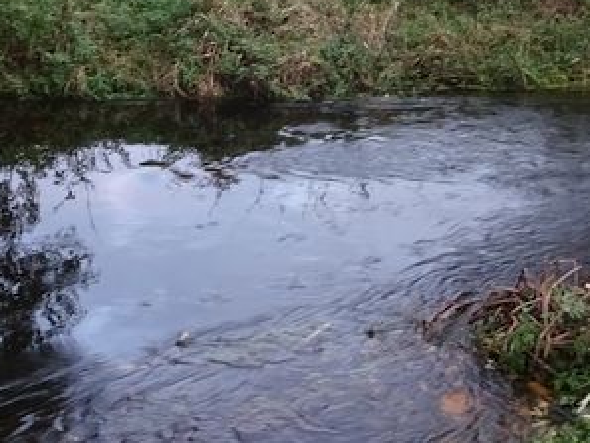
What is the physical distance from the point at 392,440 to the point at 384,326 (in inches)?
65.4

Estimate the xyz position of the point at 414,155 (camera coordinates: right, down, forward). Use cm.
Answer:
(150, -83, 1257)

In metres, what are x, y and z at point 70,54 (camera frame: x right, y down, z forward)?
(-3.66, -2.73, 16.48)

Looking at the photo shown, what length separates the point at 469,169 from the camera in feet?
38.6

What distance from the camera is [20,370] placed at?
729cm

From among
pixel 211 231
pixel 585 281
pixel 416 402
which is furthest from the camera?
pixel 211 231

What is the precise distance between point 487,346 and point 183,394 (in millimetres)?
2073

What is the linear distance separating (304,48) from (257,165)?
4626 millimetres

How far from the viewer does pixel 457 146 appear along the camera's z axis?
12.9 meters

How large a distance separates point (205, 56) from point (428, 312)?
9.73 m

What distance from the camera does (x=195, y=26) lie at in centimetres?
1705

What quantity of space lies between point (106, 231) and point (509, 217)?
4054mm

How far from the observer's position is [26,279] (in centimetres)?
917

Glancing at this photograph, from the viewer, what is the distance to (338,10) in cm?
1759

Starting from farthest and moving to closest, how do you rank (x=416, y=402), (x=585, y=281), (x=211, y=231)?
(x=211, y=231), (x=585, y=281), (x=416, y=402)

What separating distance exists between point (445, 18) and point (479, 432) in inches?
502

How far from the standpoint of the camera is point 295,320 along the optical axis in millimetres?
7801

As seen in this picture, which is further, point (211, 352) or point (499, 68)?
point (499, 68)

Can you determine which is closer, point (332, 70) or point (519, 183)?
point (519, 183)

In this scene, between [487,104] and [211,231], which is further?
[487,104]

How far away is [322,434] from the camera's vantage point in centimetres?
614

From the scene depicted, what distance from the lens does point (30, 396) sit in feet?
22.5

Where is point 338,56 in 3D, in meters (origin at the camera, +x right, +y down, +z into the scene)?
(0.73, -2.74, 16.58)
